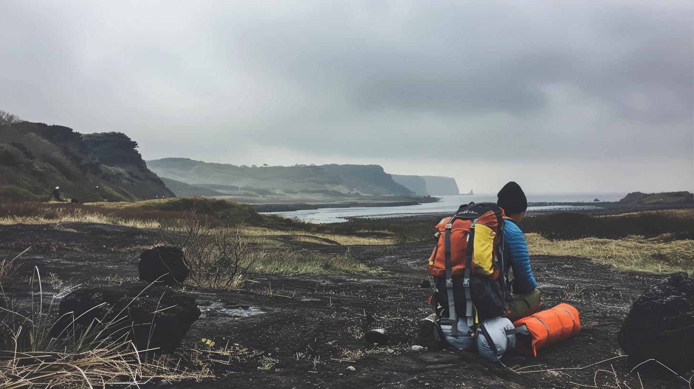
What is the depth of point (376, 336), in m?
5.04
